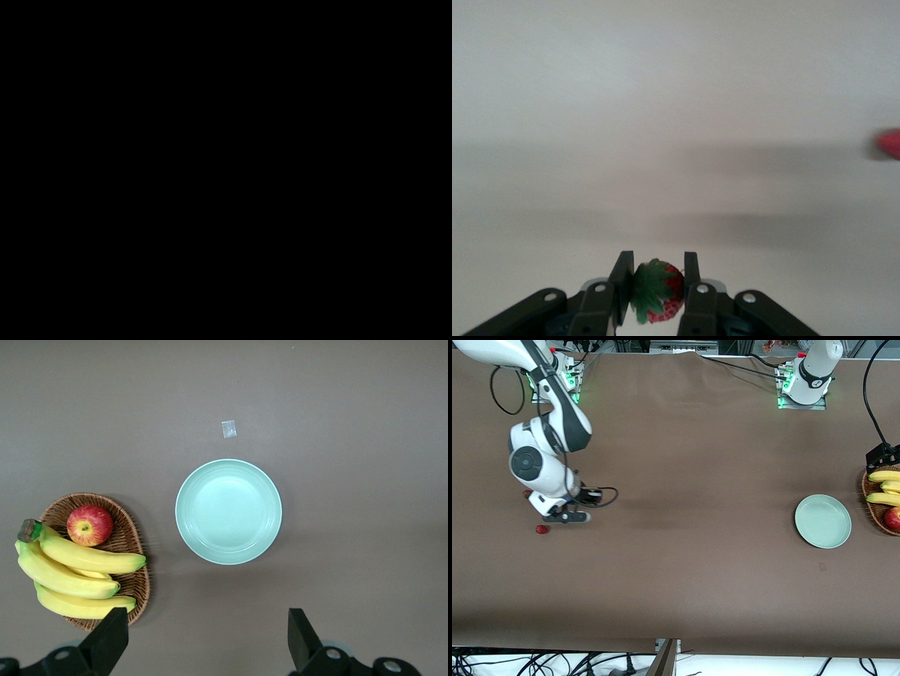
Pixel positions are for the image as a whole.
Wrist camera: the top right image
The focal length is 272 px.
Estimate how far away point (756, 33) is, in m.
0.242
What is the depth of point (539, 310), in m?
0.101
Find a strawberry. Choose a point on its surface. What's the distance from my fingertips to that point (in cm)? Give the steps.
Where the fingertips would meet: pixel (660, 267), depth: about 16.4 cm
Strawberry: pixel (657, 290), depth: about 13.4 cm
Forward = object depth - fingertip depth = 13.4 - 16.4 = -3.0 cm
Right of the fingertips: about 0.1 cm
Down from the fingertips: about 0.1 cm
Distance = sqrt(forward^2 + right^2 + down^2) = sqrt((-3.0)^2 + 0.1^2 + 0.1^2) = 3.0 cm
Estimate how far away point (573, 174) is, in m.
0.290
